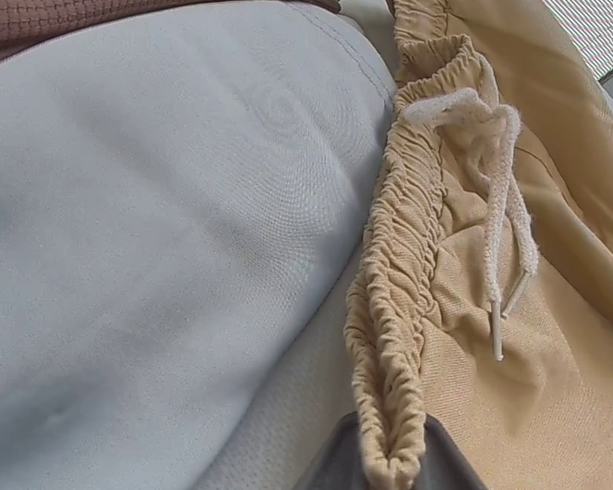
Which is further into the scene, point (269, 66) or point (572, 206)?
=> Point (572, 206).
is the camera less than 20 centimeters away from point (304, 130)
Yes or no?
=> Yes.
please estimate depth for point (549, 369)
=> ~13.2 centimeters.
How far from the camera would you say point (277, 279) is?
=> ~10.1 centimeters.
